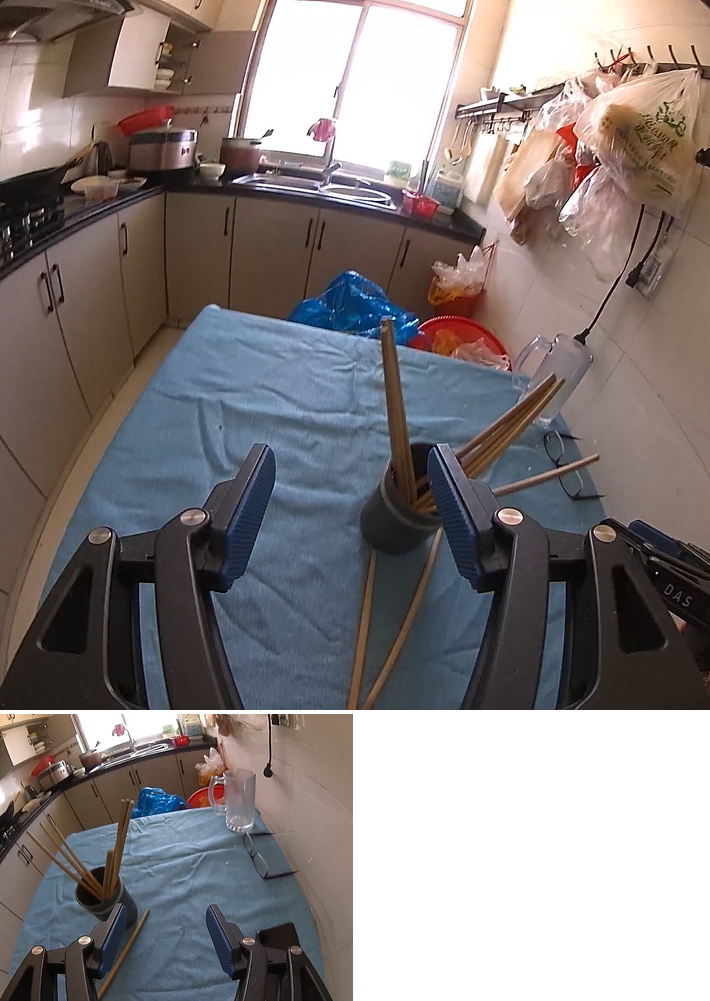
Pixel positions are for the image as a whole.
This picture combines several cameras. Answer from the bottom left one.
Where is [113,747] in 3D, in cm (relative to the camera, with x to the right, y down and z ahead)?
(-69.1, -127.2, 156.0)

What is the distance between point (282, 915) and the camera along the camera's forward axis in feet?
0.819

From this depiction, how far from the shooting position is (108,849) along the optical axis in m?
0.477

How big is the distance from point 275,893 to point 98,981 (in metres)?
0.360

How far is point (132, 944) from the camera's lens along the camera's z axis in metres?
0.265

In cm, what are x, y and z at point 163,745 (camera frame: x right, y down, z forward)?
(-9.5, -100.7, 130.3)

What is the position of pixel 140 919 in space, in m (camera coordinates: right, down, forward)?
(-0.067, 0.117, 0.300)

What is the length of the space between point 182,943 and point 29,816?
1343mm

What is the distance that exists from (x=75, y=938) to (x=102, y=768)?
1.426 meters

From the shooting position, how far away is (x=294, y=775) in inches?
14.58

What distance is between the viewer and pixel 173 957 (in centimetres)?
24.0

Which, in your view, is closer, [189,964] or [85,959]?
[85,959]

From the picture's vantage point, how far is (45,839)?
40.99 inches

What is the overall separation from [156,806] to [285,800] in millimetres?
534

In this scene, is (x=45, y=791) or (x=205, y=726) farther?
(x=45, y=791)

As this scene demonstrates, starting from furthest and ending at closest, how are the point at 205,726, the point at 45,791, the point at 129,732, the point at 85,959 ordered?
the point at 129,732 > the point at 45,791 > the point at 205,726 > the point at 85,959

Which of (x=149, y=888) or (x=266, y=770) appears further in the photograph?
(x=266, y=770)

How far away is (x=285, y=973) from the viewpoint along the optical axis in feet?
0.175

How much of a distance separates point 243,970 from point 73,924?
366mm

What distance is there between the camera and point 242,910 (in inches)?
10.93

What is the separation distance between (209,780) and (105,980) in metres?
1.160

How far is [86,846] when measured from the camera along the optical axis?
19.94 inches

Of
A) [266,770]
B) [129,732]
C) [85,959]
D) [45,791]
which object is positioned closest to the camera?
[85,959]
